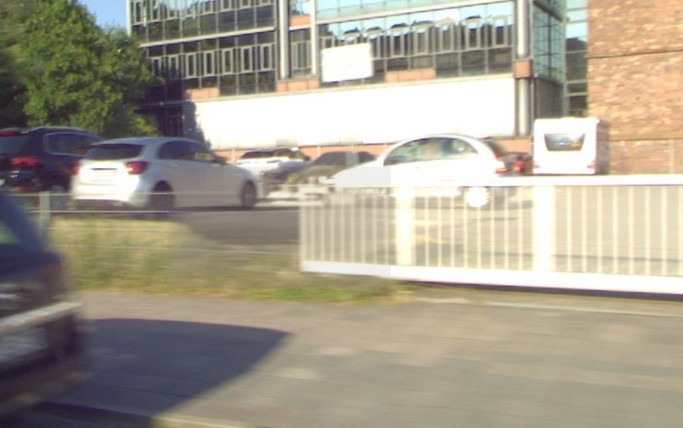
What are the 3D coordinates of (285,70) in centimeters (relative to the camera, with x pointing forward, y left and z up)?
(5034, 350, 835)

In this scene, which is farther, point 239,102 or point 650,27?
point 239,102

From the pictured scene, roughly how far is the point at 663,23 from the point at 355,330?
127 ft

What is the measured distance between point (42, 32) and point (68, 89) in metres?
5.10

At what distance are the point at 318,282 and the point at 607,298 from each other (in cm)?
272

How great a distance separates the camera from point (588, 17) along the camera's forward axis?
43.0 metres

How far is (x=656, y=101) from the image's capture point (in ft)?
138

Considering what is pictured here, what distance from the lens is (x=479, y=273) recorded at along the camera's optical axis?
8431 mm

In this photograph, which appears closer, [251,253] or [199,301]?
[199,301]

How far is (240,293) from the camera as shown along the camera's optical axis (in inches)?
344

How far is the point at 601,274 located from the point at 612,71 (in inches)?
1407

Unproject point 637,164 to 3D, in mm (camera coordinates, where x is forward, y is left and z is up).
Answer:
(42470, -13985, 2298)

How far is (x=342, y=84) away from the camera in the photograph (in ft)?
34.6

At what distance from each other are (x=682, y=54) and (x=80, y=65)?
30249mm

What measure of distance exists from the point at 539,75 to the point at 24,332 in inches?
1729

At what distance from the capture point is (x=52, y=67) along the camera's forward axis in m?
44.2

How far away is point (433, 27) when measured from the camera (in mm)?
46053

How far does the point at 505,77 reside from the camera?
146 feet

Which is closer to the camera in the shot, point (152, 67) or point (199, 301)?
point (199, 301)

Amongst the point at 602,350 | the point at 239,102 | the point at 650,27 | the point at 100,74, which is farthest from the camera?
the point at 239,102

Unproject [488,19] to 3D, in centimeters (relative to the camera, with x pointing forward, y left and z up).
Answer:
(4475, -746, 974)

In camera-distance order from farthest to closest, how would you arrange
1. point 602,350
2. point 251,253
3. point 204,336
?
1. point 251,253
2. point 204,336
3. point 602,350

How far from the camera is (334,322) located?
24.4 feet
